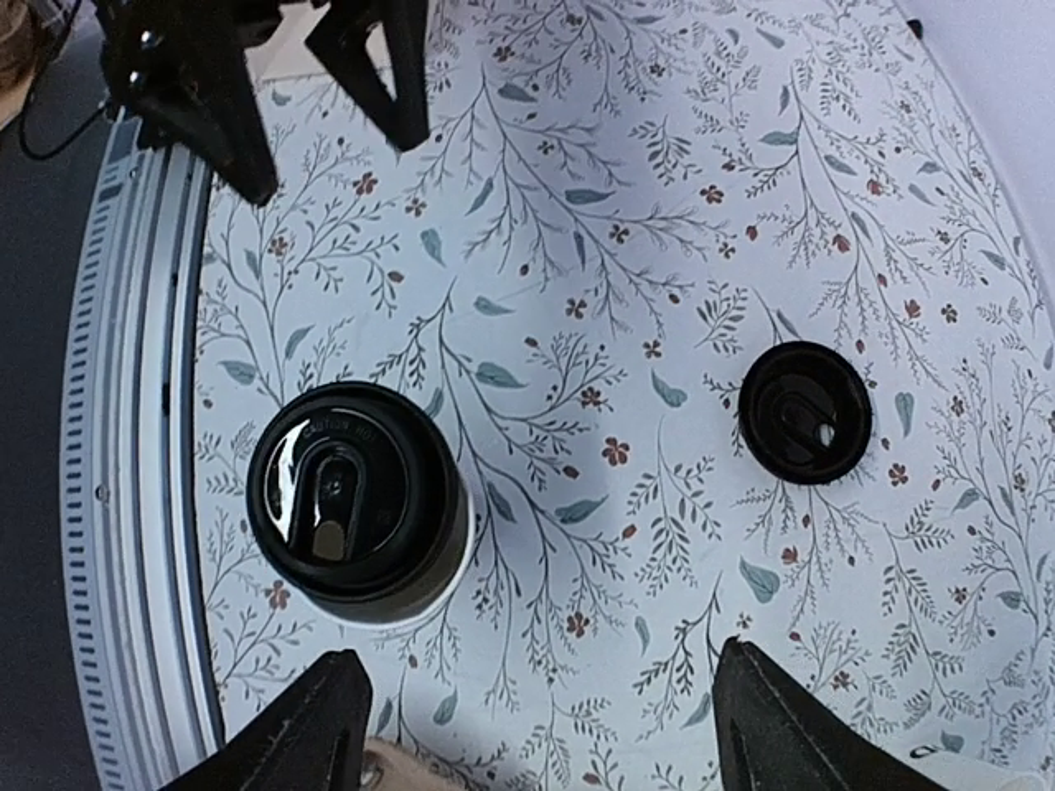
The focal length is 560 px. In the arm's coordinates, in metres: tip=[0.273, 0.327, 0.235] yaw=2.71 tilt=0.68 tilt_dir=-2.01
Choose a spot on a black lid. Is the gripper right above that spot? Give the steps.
Black lid: at (803, 396)
Spot straight below the gripper: (533, 575)
Offset right in the image: about 0.174 m
Offset up in the image: about 0.101 m
Image right, in the arm's axes = (cos(yaw), sin(yaw)) = (cos(2.71), sin(2.71)) = (-0.908, 0.418)
Image up, in the arm's axes = (-sin(yaw), cos(yaw)) = (-0.418, -0.908)
Move = offset right * image right + offset up * image up = 0.174 * (-0.908, 0.418) + 0.101 * (-0.418, -0.908) = (-0.200, -0.019) m
Goal = tip + move = (0.273, 0.327) + (-0.200, -0.019) = (0.073, 0.308) m
Length of the move = sqrt((-0.200)^2 + (-0.019)^2) = 0.201 m
Lined up (within 0.02 m)? 0.201 >= 0.02, so no
